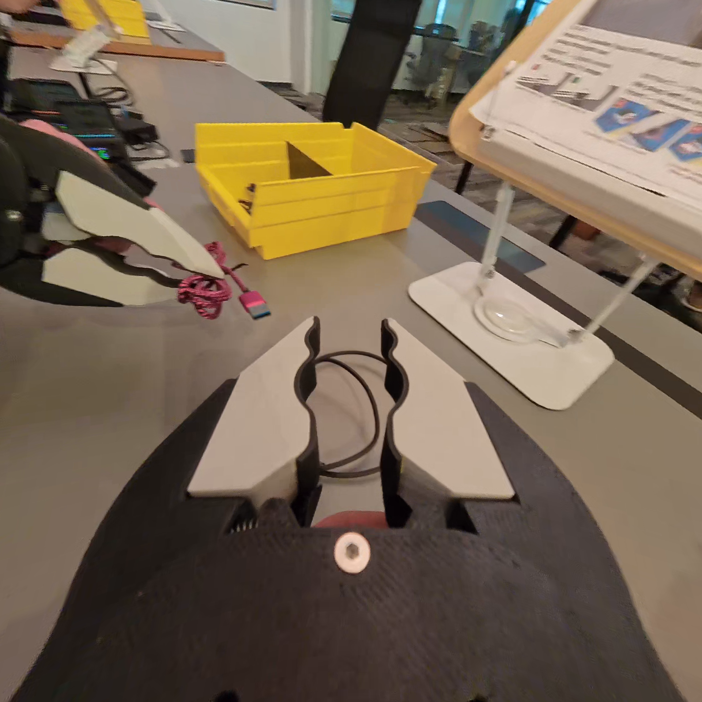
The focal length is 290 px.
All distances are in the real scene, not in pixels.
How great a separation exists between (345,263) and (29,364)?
1.128 feet

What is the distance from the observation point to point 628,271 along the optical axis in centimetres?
202.6

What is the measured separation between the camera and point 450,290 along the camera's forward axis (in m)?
0.40

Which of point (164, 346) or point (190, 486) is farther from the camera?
point (164, 346)

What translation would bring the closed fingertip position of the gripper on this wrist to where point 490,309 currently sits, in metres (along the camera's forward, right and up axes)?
(0.221, 0.176, 0.038)

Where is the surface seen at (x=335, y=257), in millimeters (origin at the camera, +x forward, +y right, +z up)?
(426, -22, 135)

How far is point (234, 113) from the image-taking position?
2.829ft

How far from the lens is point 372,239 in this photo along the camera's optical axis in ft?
1.56

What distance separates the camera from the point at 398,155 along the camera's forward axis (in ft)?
1.58

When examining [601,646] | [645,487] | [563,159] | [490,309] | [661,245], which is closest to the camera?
[601,646]

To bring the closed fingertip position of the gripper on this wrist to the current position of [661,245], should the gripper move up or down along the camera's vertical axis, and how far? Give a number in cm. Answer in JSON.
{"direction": "up", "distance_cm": 5.9}

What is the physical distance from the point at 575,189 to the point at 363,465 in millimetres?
274

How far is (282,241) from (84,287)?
0.796 feet

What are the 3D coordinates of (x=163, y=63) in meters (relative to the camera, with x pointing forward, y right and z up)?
(1.196, -0.763, 1.170)

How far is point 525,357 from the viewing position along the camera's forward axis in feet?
1.10

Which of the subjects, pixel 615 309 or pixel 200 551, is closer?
pixel 200 551

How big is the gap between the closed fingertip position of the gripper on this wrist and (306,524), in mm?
145

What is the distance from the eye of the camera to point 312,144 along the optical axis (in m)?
0.51

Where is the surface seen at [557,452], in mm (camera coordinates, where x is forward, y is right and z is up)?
(265, 186, -92)

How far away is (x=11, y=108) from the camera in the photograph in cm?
52.7

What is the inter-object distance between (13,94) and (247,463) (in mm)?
872

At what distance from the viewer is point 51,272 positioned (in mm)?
175

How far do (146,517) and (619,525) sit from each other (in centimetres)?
32.2

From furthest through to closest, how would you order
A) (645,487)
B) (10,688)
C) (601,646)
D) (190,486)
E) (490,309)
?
(490,309) > (645,487) > (10,688) > (190,486) > (601,646)

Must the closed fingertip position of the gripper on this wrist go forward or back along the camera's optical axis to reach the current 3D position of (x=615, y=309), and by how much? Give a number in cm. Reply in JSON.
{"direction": "forward", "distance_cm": 27.9}

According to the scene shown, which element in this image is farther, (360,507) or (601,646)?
(360,507)

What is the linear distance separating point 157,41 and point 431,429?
2.08 meters
